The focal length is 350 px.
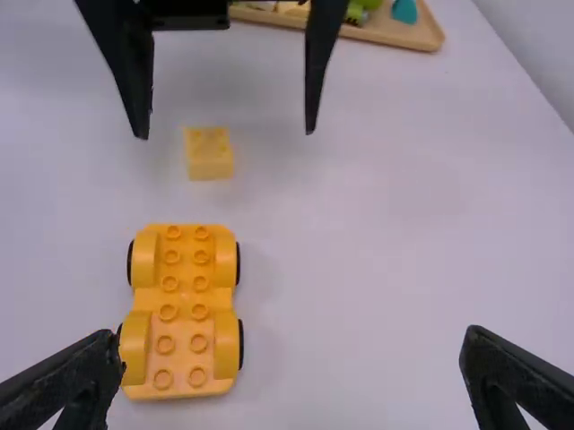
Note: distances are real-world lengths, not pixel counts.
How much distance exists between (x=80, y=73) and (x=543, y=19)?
1.946 feet

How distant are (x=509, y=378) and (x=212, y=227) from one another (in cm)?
17.0

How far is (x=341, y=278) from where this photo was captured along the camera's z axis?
24.3 cm

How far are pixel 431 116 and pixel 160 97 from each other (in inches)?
10.89

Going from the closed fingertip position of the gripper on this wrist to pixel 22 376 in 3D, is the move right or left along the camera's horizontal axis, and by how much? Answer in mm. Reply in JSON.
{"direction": "left", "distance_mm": 52}

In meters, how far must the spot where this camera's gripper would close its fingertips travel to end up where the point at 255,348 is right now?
0.118

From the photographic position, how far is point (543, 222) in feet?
1.052

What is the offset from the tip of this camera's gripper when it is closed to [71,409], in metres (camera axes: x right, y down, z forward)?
(-0.052, 0.010, -0.013)

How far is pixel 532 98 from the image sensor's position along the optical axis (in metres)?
0.452

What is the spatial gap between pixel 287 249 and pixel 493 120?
31.3cm

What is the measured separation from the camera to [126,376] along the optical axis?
0.520ft

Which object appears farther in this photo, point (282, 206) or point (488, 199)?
point (488, 199)

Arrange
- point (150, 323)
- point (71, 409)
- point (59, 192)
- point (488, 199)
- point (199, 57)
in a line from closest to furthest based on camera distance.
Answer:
point (71, 409)
point (150, 323)
point (59, 192)
point (488, 199)
point (199, 57)

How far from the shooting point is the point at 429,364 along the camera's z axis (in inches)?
8.71

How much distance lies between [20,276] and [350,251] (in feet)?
0.679

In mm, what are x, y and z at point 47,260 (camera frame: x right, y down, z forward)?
(-144, 24, 208)

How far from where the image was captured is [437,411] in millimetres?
205

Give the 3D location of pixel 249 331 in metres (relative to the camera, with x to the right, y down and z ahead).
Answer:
(-0.023, 0.067, 0.210)

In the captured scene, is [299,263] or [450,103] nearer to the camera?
[299,263]

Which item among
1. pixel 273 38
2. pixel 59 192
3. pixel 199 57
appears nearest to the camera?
pixel 59 192

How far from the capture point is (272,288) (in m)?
0.228

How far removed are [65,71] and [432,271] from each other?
346 millimetres

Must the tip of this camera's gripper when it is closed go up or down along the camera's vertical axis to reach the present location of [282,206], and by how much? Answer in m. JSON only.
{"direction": "up", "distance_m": 0.044}

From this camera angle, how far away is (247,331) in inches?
8.23

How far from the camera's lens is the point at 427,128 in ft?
1.190

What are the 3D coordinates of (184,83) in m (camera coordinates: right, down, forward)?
(-0.096, -0.125, 0.322)

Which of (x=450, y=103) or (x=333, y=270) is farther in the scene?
(x=450, y=103)
